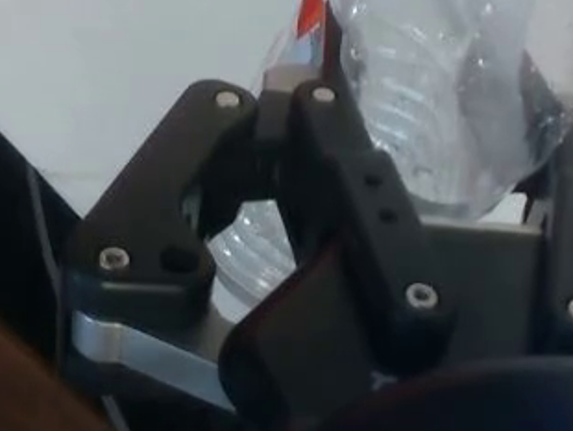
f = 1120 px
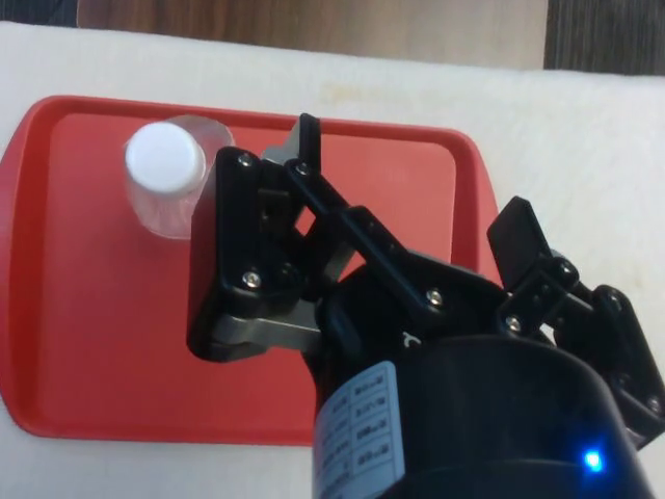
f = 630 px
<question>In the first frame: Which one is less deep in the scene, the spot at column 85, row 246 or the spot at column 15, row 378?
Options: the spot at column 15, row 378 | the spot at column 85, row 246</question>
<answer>the spot at column 85, row 246</answer>
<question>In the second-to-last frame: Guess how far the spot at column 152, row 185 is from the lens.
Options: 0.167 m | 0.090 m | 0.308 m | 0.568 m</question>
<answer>0.167 m</answer>
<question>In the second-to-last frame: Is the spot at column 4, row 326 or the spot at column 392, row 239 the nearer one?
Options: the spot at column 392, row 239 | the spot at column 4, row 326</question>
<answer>the spot at column 392, row 239</answer>
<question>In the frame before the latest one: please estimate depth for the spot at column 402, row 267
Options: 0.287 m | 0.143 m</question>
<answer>0.143 m</answer>
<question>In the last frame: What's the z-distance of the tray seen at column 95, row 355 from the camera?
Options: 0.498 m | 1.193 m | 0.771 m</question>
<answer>0.498 m</answer>
